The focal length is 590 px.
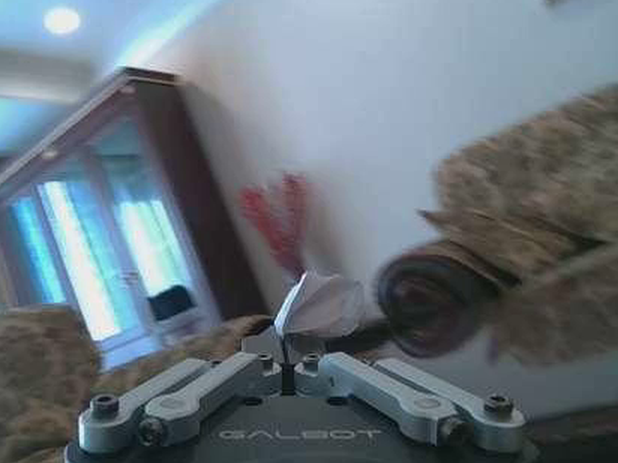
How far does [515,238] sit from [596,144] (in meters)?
0.50

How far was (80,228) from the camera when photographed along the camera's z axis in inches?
128.65

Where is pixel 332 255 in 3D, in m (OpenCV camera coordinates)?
(0.108, 0.117, 2.943)

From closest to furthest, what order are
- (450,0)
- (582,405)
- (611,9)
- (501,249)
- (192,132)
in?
(582,405) → (501,249) → (611,9) → (450,0) → (192,132)

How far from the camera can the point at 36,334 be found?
5.665 feet

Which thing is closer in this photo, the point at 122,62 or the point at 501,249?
the point at 501,249

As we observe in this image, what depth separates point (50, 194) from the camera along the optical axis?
3329 millimetres

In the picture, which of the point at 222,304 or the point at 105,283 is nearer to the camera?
the point at 222,304

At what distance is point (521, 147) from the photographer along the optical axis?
2199 mm

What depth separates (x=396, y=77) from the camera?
2691 mm

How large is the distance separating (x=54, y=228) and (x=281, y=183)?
1.40 metres

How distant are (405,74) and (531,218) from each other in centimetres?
99.4

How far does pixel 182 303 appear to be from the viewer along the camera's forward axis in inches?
117.73

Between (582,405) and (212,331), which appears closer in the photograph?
(582,405)

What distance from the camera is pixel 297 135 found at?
2.96 m

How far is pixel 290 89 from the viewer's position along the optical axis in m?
2.96

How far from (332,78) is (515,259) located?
4.736 feet

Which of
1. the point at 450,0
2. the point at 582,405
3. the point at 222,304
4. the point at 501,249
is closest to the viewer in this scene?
the point at 582,405

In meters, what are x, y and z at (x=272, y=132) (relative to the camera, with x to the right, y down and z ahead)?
(-0.195, -0.515, 3.032)

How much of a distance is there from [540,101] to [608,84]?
32.6cm

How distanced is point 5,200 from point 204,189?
4.718 ft

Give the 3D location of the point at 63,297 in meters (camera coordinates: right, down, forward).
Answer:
(-1.385, 0.374, 3.206)

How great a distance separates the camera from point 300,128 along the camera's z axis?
2.95 metres
